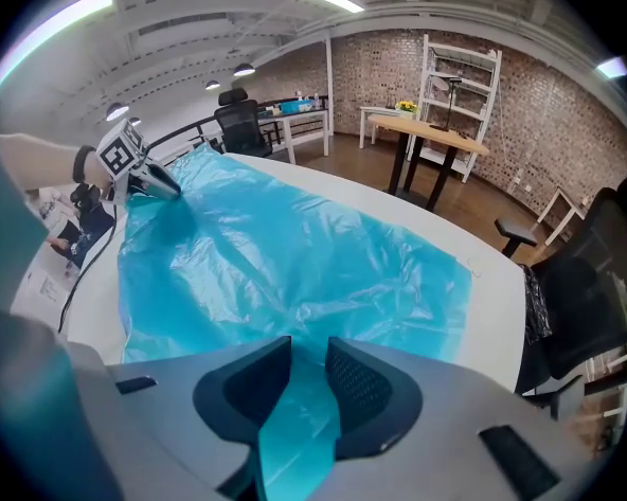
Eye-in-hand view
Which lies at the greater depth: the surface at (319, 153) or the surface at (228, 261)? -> surface at (319, 153)
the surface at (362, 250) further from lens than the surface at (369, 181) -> no
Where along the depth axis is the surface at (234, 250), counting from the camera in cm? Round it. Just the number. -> 15
